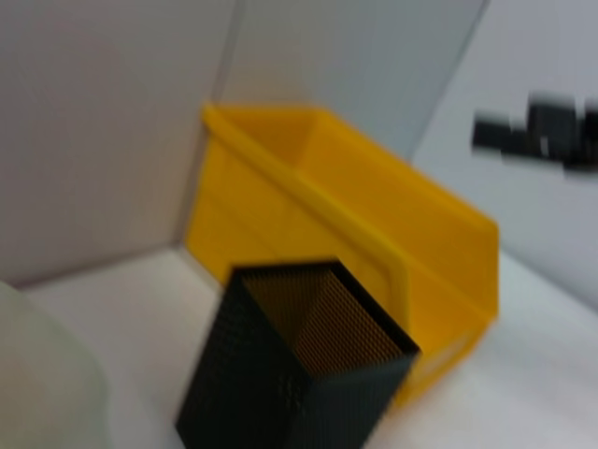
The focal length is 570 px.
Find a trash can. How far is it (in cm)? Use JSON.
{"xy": [271, 357], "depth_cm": 25.0}
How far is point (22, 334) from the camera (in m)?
0.278
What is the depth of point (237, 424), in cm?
27.4
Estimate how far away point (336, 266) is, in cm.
31.7
